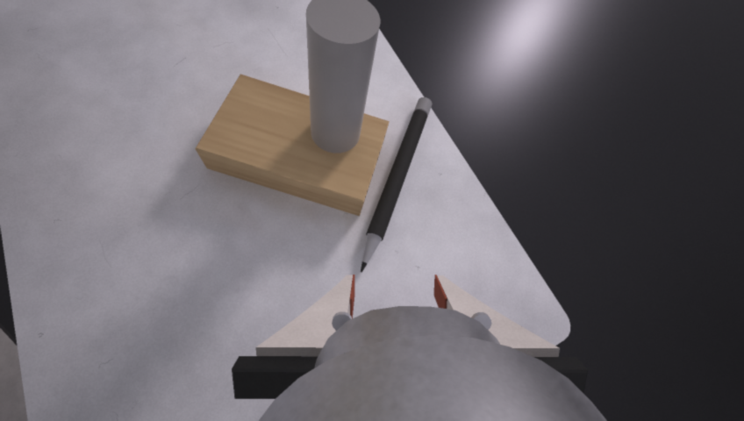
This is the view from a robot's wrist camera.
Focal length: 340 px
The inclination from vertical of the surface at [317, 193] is 0 deg.
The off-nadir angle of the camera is 24 deg.
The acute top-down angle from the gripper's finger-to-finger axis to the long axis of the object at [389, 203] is 70 deg.
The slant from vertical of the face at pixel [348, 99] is 0 deg.
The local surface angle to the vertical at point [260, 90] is 90 deg.
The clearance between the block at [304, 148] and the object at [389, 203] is 0.3 inches.
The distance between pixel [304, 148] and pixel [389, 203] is 2.1 inches.
